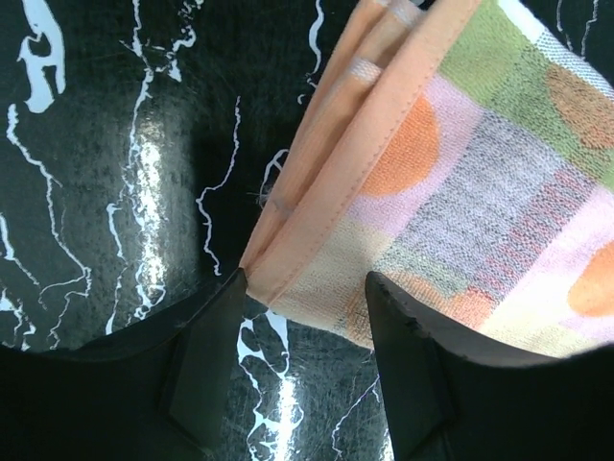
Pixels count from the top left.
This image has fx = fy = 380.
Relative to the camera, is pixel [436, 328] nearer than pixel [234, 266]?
Yes.
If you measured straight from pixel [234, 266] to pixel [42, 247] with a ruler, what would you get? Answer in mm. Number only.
73
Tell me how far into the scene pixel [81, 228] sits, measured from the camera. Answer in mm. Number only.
142
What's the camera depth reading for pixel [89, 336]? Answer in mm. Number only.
158
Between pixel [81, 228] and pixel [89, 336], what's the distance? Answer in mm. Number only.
49
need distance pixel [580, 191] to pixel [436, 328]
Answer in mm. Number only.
112
